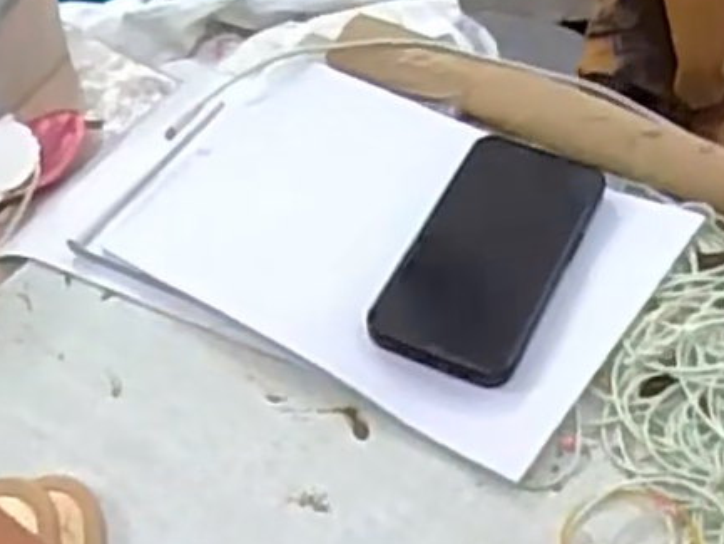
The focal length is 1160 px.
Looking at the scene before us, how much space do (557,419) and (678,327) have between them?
7.5 centimetres

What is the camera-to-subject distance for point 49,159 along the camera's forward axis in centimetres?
68.4

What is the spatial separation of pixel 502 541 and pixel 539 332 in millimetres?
105

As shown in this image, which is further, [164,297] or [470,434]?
[164,297]

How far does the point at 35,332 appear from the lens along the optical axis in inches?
23.54

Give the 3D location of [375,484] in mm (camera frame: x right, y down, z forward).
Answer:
(6, 94, 515)

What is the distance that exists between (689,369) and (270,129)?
27.8 centimetres

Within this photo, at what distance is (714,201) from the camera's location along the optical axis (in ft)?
1.972

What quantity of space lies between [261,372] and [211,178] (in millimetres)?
141

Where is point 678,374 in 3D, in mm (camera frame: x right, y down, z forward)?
(143, 46, 522)

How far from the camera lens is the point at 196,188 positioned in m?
0.649

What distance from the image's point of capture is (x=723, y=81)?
994mm

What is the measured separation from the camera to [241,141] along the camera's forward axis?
0.666m

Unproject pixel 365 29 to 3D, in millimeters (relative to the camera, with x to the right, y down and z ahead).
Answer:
(2, -148, 708)

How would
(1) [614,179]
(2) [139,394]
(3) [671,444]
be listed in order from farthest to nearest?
(1) [614,179], (2) [139,394], (3) [671,444]

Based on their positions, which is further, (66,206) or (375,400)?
(66,206)

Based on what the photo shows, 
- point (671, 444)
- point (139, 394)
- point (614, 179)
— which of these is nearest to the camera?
point (671, 444)

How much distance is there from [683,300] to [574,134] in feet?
0.412

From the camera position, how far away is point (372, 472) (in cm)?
51.9

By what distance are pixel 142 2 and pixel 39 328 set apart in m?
0.485

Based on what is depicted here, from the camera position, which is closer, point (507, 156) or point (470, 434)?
point (470, 434)

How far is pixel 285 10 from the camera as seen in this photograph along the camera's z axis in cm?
100.8

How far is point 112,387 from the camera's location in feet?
1.852
